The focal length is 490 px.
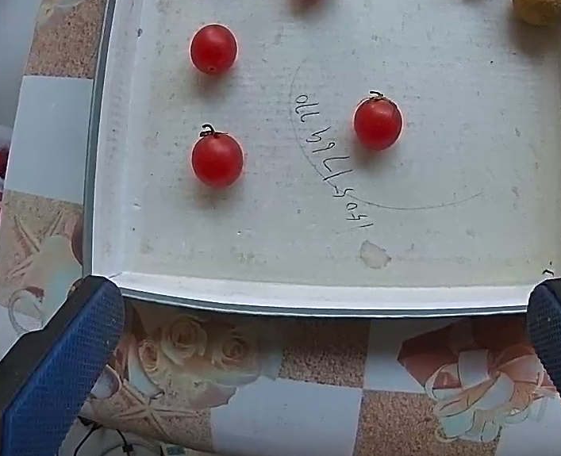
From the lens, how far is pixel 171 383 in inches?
8.75

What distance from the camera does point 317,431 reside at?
0.215m

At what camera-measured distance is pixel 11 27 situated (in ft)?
2.663

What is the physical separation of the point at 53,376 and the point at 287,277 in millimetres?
141

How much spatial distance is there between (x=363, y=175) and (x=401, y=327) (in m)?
0.069

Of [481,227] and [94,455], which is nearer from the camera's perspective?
[481,227]

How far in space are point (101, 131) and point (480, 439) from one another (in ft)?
0.728

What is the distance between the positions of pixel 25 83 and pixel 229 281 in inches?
6.04

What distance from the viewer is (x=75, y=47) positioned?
8.98 inches

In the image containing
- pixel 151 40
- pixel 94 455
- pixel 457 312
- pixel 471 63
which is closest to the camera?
pixel 457 312

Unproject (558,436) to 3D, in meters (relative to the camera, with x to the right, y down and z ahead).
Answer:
(0.133, 0.111, 0.201)

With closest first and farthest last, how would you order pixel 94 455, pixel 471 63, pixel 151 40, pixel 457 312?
pixel 457 312, pixel 471 63, pixel 151 40, pixel 94 455

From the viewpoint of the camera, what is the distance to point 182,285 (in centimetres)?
21.6

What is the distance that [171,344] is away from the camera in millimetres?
221

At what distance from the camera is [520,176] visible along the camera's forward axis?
19.9 cm

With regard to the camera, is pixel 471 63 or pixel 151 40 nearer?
pixel 471 63

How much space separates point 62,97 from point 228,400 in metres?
0.171

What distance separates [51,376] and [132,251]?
148mm

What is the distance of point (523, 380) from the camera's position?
202mm

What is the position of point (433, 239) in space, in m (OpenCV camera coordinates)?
(0.066, 0.006, 0.205)

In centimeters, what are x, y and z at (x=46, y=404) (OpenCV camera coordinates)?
(-4.2, 3.3, 7.7)

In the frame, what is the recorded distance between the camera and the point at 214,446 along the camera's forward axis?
223 mm
